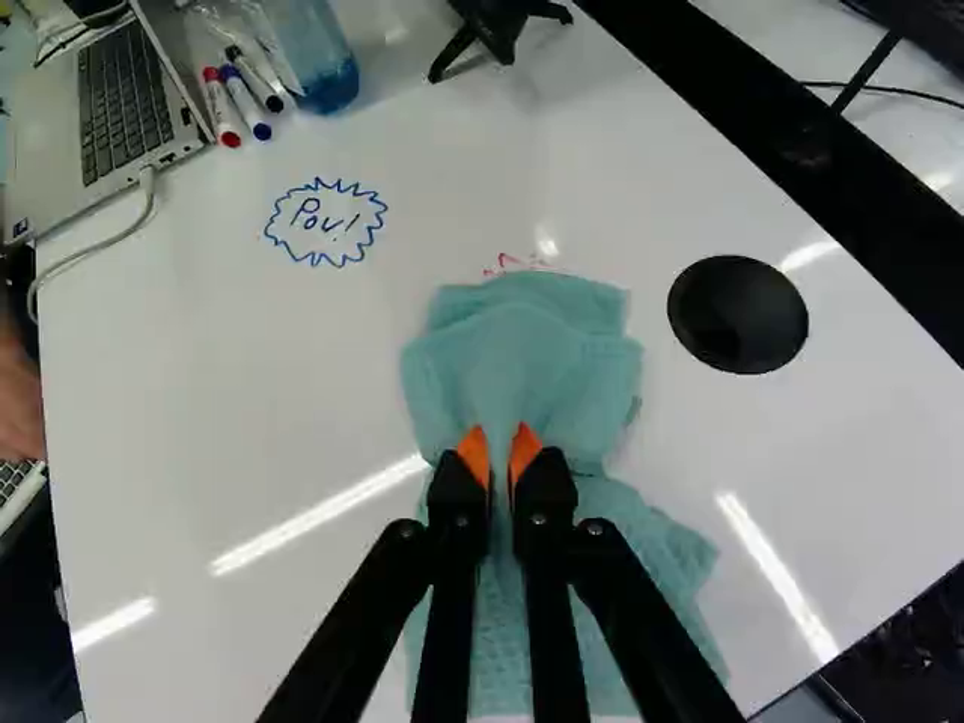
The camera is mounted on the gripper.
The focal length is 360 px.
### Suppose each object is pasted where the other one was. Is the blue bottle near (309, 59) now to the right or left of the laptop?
Left.

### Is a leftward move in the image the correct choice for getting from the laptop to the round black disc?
No.

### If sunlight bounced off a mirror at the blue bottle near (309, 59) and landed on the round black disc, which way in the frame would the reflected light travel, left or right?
Right.

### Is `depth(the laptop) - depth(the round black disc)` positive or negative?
Positive.

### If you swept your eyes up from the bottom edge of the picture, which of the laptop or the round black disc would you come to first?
The round black disc.

